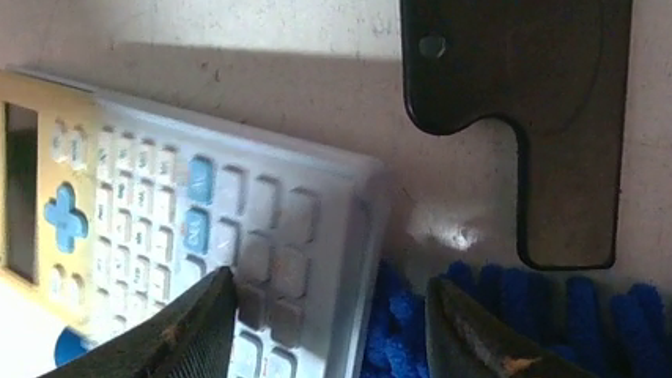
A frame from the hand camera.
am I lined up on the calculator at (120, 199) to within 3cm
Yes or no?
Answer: No
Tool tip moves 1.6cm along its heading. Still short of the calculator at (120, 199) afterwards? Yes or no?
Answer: Yes
